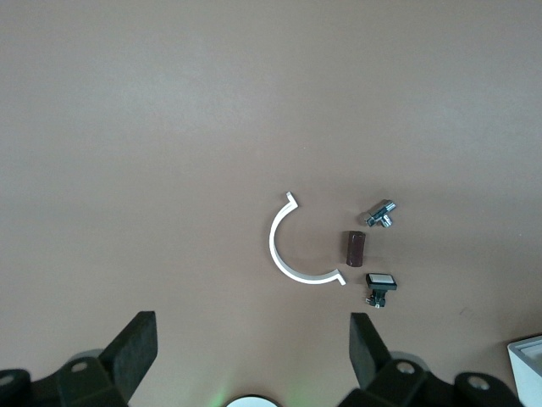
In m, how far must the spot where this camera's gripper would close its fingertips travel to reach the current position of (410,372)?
0.08

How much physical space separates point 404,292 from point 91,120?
66.2 centimetres

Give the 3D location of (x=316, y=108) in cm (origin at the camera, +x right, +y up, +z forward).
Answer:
(7.4, 17.0, 56.7)

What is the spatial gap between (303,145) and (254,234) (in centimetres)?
18.7

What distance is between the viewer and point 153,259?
2.092 ft

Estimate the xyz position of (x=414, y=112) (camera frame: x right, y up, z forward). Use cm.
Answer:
(24.2, 16.3, 56.2)

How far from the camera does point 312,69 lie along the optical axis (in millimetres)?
554

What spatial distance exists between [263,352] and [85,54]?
0.65 metres

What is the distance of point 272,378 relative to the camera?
0.68 m

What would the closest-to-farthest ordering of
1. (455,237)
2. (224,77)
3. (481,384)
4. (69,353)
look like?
(481,384)
(224,77)
(455,237)
(69,353)

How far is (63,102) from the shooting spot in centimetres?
58.1

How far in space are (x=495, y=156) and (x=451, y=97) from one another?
132 millimetres

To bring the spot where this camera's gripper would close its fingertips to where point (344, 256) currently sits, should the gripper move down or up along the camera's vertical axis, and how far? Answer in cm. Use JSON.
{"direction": "down", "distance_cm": 3.1}

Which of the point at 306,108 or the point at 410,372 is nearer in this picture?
the point at 410,372

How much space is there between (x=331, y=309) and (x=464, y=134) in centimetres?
40.1

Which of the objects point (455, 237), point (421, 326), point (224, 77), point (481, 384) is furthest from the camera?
point (421, 326)

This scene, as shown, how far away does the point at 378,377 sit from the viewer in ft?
0.34

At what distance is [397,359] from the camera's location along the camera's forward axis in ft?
0.36

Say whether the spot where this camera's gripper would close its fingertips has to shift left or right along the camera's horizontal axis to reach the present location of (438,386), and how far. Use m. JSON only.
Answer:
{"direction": "right", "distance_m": 0.063}

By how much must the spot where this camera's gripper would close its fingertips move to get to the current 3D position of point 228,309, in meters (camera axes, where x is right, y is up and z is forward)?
(-0.080, -0.142, 0.489)

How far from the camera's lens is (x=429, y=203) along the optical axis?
0.59 meters

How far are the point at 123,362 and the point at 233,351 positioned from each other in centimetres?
60.5

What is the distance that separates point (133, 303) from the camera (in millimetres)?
659

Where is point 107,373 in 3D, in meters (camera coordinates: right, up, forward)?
(-0.057, -0.057, 0.111)

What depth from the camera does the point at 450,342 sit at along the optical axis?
25.54 inches

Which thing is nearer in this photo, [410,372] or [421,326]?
[410,372]

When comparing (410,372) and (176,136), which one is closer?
(410,372)
